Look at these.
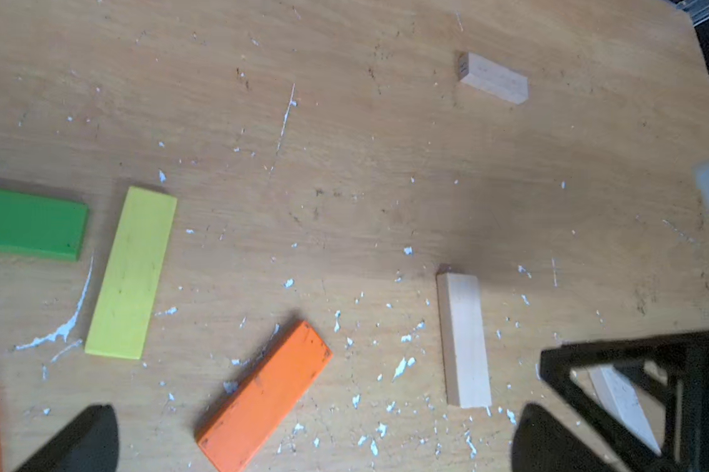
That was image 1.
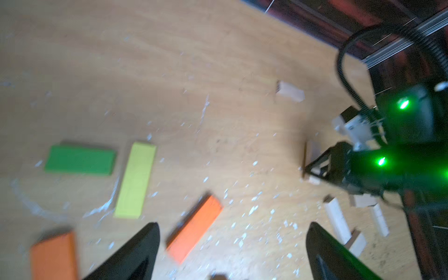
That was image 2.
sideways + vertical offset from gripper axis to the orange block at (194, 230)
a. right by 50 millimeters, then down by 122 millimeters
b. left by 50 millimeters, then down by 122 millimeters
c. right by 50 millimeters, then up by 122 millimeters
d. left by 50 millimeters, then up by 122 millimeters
b
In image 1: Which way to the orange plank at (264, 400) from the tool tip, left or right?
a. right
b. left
b
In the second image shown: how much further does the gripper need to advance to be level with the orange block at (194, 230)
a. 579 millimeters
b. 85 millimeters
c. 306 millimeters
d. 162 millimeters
b
